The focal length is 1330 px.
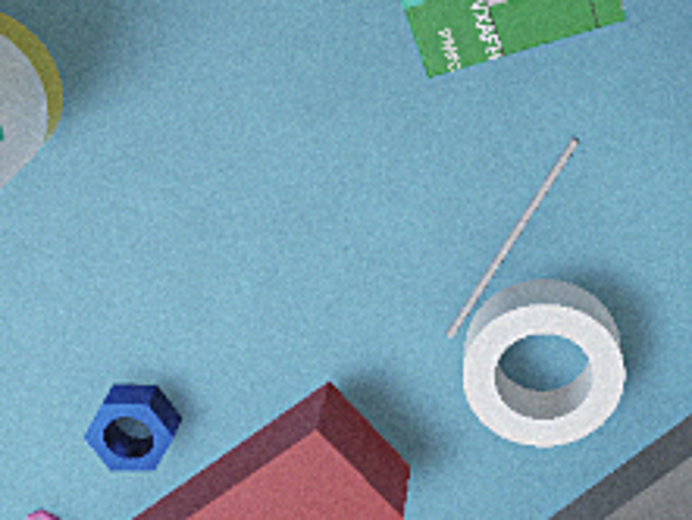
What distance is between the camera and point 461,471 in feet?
1.516

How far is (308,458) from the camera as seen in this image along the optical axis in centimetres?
42.9

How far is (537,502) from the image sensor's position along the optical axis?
46.4 centimetres

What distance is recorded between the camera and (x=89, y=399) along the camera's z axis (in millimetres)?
466

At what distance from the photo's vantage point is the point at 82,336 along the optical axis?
17.97 inches

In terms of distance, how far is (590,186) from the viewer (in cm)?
41.4

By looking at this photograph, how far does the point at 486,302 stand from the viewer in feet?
1.420
